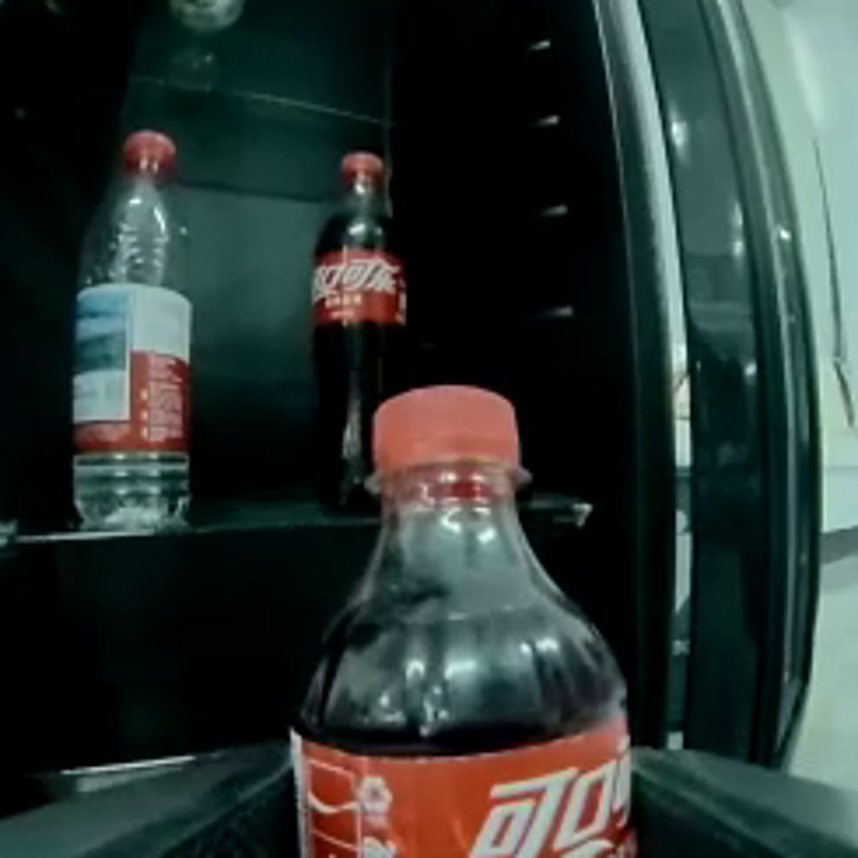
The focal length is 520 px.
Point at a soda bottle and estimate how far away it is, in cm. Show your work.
Pixel: (358, 260)
Endpoints: (313, 330), (400, 330)
Apparent span = 400 - 313 = 87 px
True span ≈ 5.4 cm
Depth = focal length · true span / apparent span = 520 · 5.4 / 87 = 32.3 cm
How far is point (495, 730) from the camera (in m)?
0.065
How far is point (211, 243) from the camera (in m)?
0.447
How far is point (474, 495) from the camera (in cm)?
8.7
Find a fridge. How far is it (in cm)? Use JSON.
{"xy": [499, 1], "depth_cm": 34.3}
